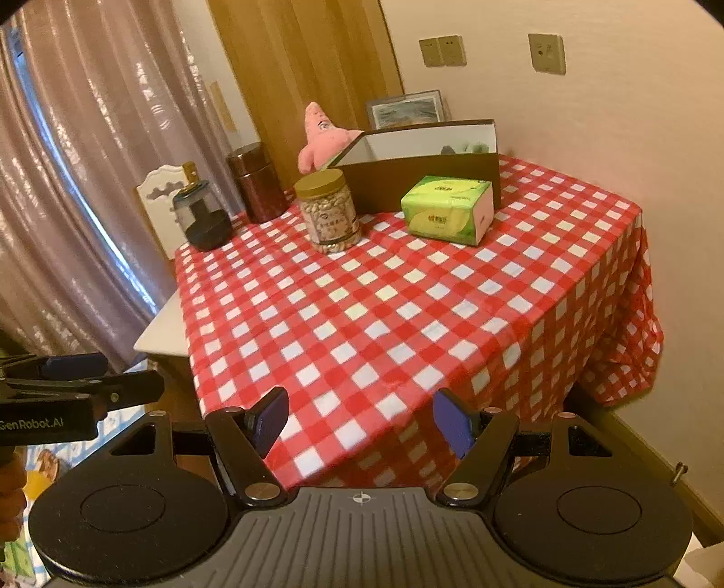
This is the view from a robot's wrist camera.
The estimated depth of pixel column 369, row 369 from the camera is 412 mm.
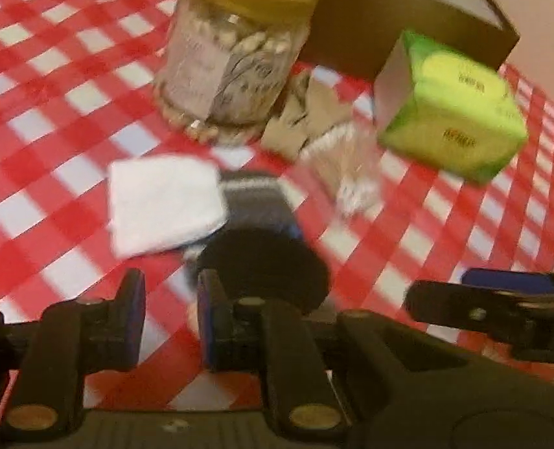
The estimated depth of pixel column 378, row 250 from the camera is 377 mm.
